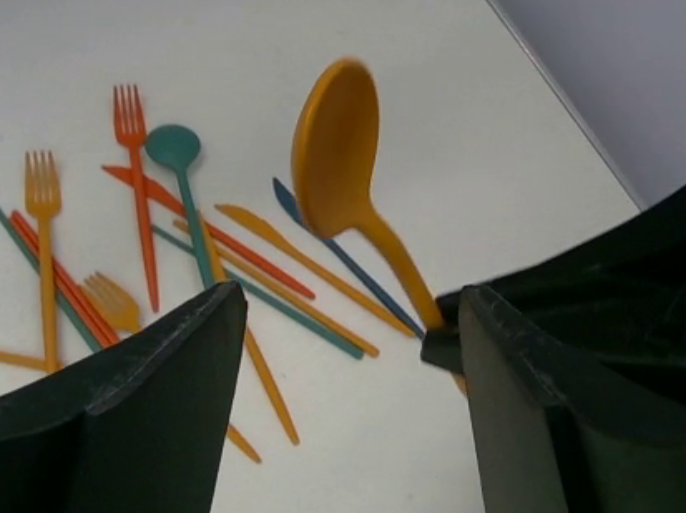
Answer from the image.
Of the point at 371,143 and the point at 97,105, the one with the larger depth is the point at 97,105.
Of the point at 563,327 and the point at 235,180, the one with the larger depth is the point at 235,180.
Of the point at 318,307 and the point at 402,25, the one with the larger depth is the point at 402,25.
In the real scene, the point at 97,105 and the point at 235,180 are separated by 4.7 inches, point to point.
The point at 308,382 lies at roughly 19.4 inches from the camera.
